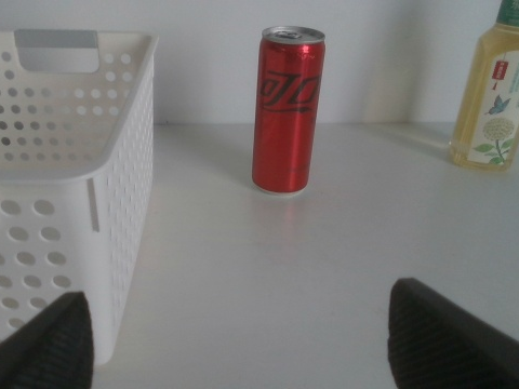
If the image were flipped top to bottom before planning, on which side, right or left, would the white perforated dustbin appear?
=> Left
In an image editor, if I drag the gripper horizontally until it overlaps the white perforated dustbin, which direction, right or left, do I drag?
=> Left
